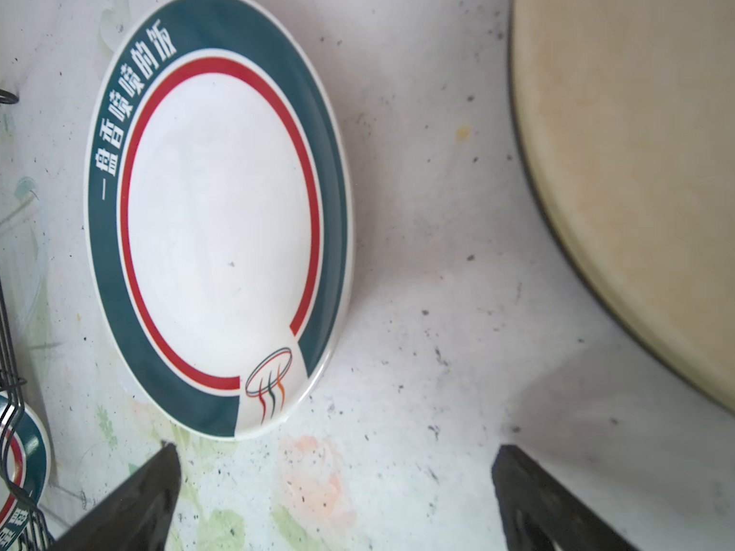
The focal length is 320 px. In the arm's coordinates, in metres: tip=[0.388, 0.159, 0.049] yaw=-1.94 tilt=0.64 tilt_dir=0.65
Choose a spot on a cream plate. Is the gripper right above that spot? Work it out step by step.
Cream plate: at (659, 174)
Going straight down, the gripper lands at: (384, 407)
Offset right in the image ≈ 0.063 m
Offset up in the image ≈ 0.073 m
Image right, in the arm's axes = (cos(yaw), sin(yaw)) = (cos(-1.94), sin(-1.94)) = (-0.361, -0.933)
Image up, in the arm's axes = (-sin(yaw), cos(yaw)) = (0.933, -0.361)
Move = offset right × image right + offset up × image up = 0.063 × (-0.361, -0.933) + 0.073 × (0.933, -0.361) = (0.045, -0.085) m
New position = tip + move = (0.388, 0.159) + (0.045, -0.085) = (0.433, 0.074) m
Length of the move = √(0.045² + (-0.085)²) = 0.096 m
Lined up (within 0.02 m)? 0.096 ≥ 0.02, so no
